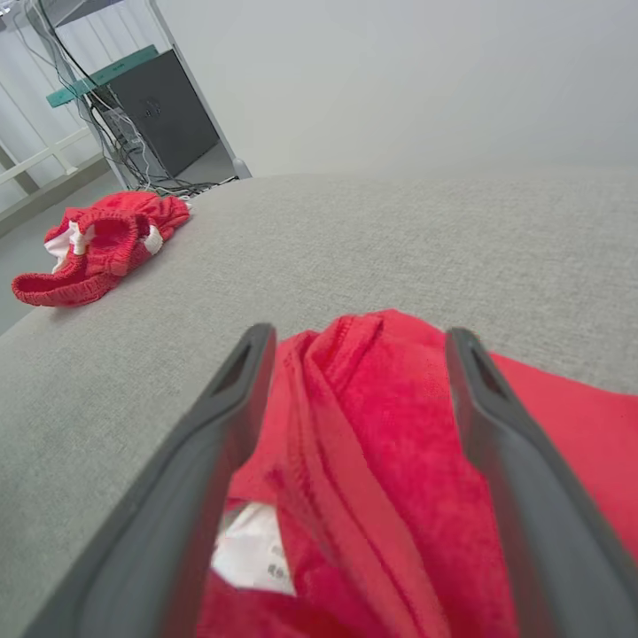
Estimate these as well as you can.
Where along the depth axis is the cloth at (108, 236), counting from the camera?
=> 39 centimetres
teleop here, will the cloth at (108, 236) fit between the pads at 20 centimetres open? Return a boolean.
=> true
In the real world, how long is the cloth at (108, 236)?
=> 16 centimetres
